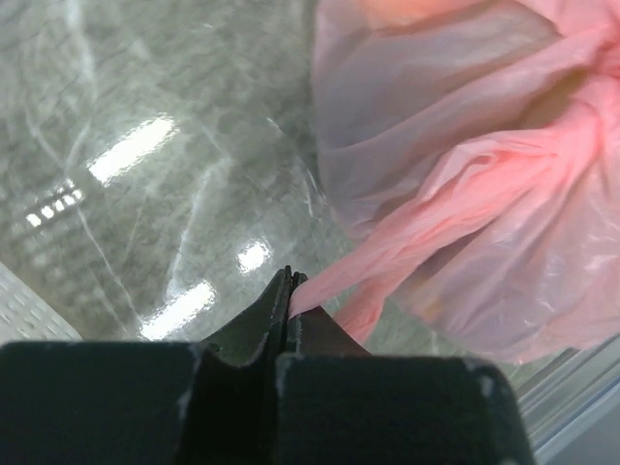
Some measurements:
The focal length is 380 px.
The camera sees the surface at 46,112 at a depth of 7.8 inches.
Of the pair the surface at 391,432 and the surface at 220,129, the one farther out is the surface at 220,129.
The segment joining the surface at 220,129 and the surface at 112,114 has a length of 2.3 inches.
